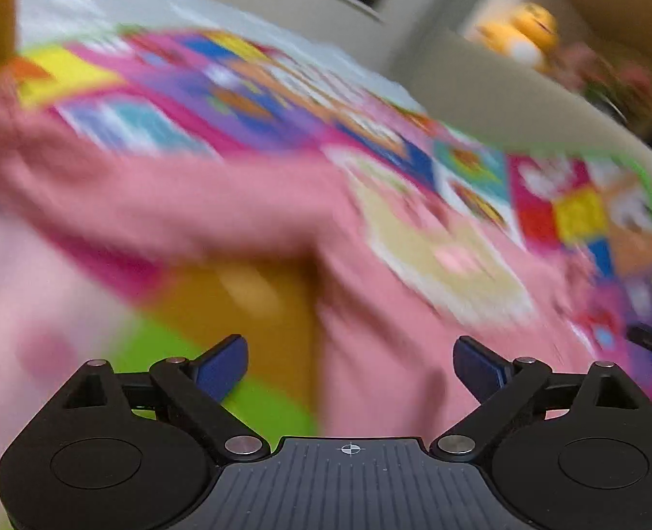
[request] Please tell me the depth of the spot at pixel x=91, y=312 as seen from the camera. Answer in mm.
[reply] 142
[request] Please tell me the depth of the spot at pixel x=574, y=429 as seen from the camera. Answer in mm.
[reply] 56
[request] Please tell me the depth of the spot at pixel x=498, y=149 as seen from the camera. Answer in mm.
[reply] 793
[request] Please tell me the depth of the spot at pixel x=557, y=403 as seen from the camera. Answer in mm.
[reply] 81
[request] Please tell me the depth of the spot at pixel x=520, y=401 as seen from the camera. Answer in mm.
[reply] 73
